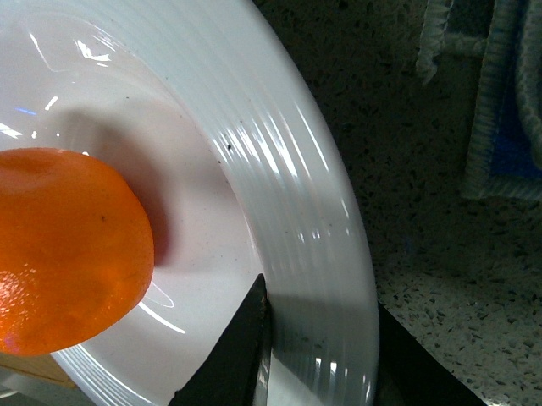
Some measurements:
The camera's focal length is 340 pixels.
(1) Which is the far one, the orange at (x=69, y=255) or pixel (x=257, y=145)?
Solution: The orange at (x=69, y=255) is the farther one.
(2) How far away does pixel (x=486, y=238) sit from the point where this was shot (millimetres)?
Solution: Somewhere near 96 millimetres.
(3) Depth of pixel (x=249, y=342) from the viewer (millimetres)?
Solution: Pixel (x=249, y=342) sits about 71 millimetres away.
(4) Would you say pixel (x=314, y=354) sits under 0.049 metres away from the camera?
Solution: nope
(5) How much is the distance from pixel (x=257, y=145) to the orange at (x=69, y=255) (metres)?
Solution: About 0.069 metres apart.
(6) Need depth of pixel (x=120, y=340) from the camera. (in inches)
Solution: 6.7 inches.
